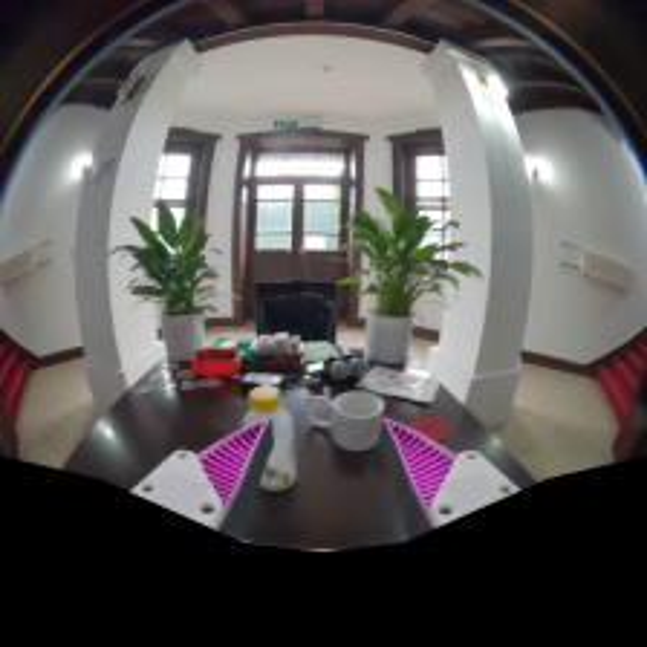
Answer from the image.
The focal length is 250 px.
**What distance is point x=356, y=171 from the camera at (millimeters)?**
The depth is 3183mm.

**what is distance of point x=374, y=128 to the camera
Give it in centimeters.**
Roughly 296cm from the viewpoint.

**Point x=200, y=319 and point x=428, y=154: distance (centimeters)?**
About 393cm apart.

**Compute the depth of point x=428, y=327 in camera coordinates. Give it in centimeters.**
The camera is 337cm from point x=428, y=327.

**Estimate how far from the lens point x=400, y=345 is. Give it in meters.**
Its depth is about 0.80m.

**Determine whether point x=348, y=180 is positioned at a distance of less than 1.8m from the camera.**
No.

